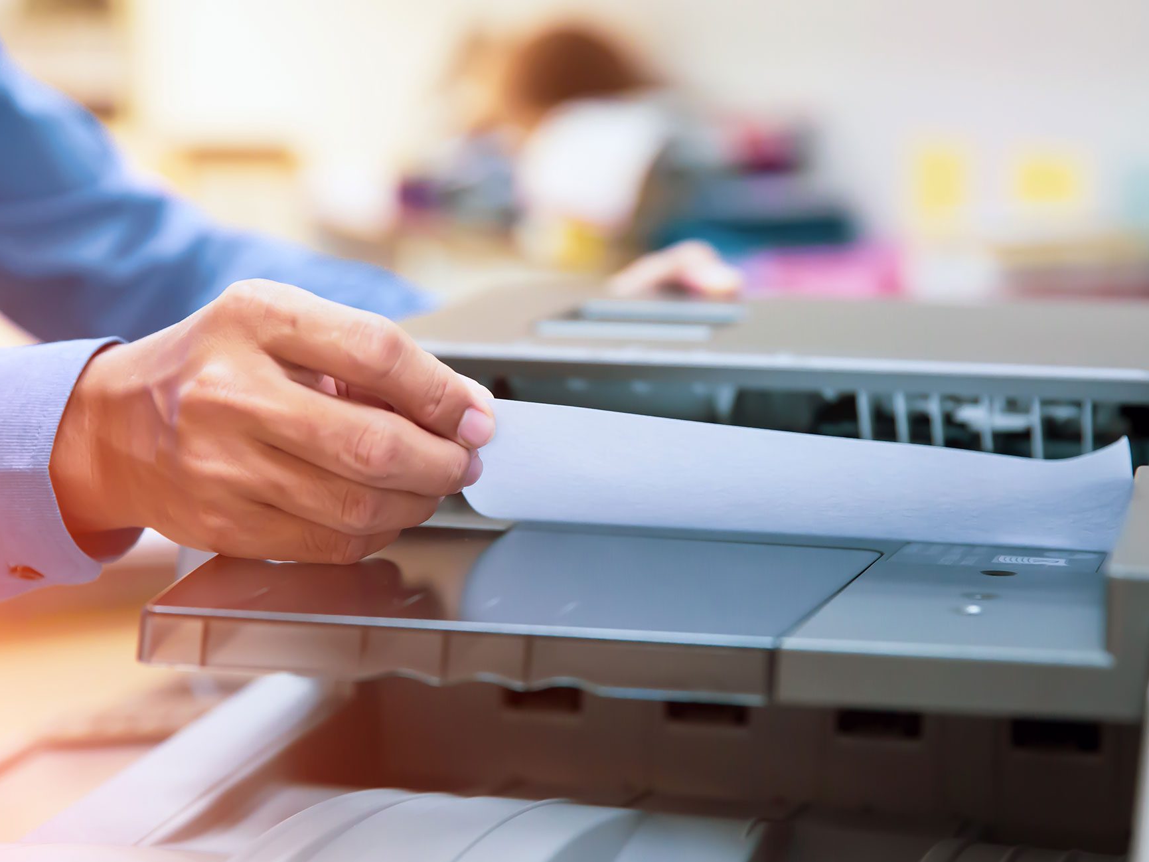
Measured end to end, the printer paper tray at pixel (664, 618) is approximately 28.8 centimeters.
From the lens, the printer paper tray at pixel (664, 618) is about 53.4 centimeters away.
